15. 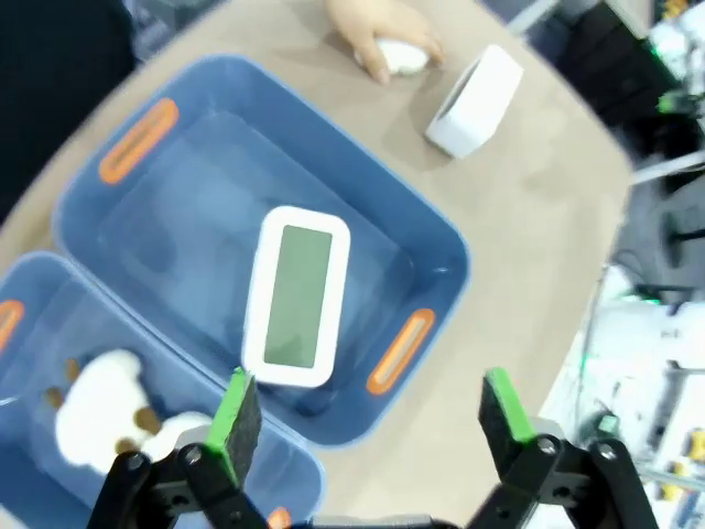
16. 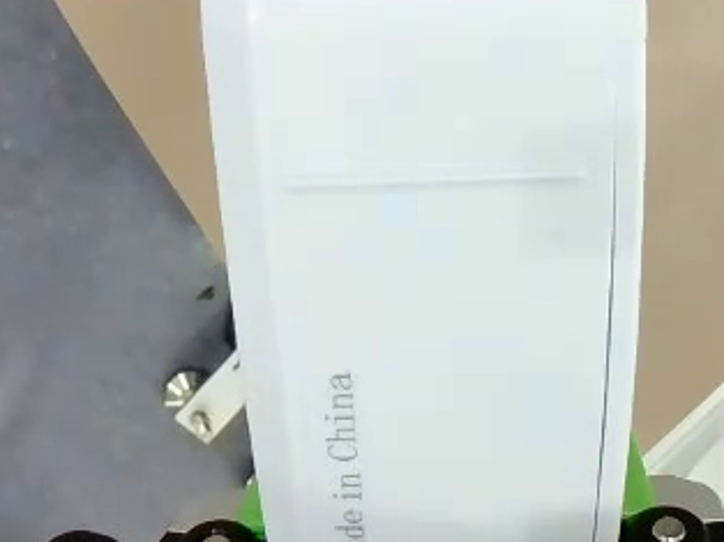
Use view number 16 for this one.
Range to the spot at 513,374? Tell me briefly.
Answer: About 9.6 cm from the camera.
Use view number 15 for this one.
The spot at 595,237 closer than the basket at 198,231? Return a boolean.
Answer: False
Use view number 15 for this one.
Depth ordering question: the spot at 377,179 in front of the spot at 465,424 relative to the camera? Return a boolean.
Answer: True
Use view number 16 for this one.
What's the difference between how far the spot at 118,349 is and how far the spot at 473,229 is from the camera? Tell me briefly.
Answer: 110.2 cm.
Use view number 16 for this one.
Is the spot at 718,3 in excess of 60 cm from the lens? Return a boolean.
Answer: False
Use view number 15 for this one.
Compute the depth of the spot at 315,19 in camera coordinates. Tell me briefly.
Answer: About 39.7 cm.
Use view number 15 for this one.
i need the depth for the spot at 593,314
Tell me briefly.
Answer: Looks like 65.9 cm.
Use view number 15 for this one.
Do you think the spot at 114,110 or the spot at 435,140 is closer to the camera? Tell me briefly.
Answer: The spot at 114,110, by the look of it.
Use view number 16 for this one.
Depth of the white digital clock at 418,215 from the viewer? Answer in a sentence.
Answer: I'd estimate 9.0 cm.
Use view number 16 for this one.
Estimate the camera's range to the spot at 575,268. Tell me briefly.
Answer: Maybe 9.1 cm.
